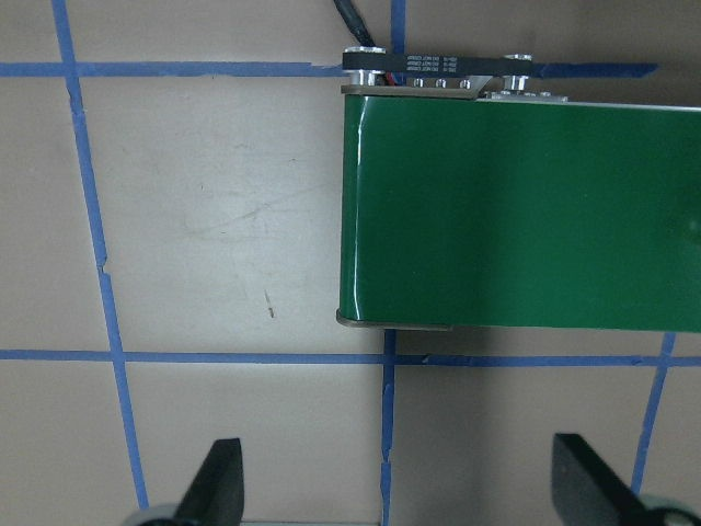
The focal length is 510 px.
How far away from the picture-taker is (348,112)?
311mm

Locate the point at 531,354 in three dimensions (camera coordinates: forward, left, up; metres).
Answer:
(0.445, -0.156, -0.078)

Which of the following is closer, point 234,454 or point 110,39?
point 234,454

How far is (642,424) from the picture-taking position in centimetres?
46.8

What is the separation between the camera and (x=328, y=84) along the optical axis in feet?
1.22

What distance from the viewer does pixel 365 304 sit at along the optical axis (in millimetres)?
349

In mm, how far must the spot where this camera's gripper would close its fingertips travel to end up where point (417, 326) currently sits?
197

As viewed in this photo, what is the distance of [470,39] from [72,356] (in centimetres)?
42.2

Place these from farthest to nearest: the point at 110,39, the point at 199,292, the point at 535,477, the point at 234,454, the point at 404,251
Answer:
the point at 535,477 → the point at 199,292 → the point at 110,39 → the point at 404,251 → the point at 234,454

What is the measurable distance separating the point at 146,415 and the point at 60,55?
1.024 feet

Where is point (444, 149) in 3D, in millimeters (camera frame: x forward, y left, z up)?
(316, -56, 72)

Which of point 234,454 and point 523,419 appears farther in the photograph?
point 523,419

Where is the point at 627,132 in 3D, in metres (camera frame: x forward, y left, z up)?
(0.312, -0.168, 0.082)

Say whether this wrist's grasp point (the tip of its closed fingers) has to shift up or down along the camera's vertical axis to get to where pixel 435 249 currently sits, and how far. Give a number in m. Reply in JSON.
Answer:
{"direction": "up", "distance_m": 0.068}

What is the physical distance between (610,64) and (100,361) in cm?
48.0

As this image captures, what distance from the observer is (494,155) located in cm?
31.7

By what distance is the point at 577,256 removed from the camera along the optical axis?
0.34 meters

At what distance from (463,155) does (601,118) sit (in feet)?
0.28

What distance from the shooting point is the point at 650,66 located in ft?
1.20

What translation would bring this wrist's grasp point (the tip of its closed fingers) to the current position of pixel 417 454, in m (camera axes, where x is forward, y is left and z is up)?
(0.323, -0.049, -0.122)

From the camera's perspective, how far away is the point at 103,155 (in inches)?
15.43

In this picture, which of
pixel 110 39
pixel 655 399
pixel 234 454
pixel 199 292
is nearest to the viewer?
pixel 234 454

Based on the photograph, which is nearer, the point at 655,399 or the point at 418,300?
the point at 418,300

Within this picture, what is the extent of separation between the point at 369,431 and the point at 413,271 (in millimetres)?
203

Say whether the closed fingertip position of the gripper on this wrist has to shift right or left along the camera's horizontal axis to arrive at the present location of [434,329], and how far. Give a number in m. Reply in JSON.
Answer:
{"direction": "right", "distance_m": 0.044}

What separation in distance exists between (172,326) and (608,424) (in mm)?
404

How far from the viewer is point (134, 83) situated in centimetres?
37.4
